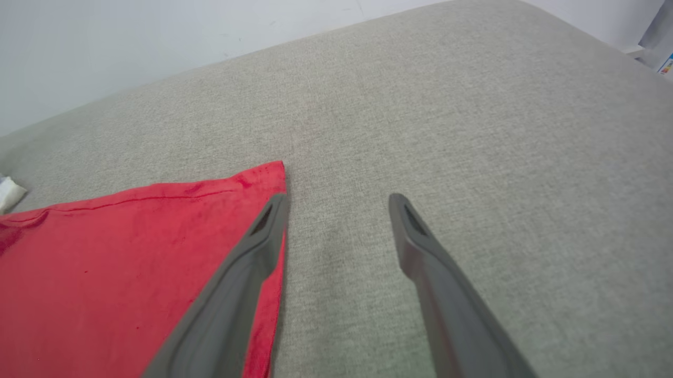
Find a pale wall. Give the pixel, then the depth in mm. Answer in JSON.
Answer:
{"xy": [158, 31], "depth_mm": 445}

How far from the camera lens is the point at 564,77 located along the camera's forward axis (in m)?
0.196

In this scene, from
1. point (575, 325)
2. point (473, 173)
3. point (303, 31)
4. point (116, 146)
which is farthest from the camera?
point (303, 31)

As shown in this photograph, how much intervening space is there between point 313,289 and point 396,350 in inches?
1.90

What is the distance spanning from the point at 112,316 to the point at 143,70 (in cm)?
52.5

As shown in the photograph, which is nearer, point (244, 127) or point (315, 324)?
point (315, 324)

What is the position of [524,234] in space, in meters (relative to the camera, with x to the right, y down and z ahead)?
(0.099, 0.025, 0.132)

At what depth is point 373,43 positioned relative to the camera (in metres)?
0.278

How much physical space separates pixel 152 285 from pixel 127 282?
0.062 ft

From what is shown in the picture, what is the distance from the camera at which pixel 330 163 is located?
17.8 centimetres

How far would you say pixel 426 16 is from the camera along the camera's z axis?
305 mm

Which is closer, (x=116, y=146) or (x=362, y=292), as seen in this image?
(x=362, y=292)

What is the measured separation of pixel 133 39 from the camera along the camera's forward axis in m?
0.448

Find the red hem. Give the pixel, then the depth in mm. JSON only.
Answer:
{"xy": [132, 262], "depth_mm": 158}

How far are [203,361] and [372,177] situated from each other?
0.132m

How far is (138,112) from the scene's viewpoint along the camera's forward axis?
0.939 ft

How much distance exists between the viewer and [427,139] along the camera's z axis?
177 millimetres

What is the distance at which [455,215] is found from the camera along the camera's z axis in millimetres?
143

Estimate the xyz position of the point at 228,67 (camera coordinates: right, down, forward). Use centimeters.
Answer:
(-13.4, -15.1, 32.0)
